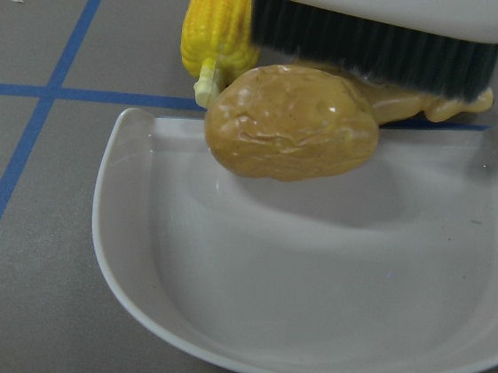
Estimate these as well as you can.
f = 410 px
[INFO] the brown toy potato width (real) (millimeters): 57
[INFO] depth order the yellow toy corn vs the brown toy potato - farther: yellow toy corn
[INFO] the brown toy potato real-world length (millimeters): 87
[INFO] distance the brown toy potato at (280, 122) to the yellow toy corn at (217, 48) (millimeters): 79
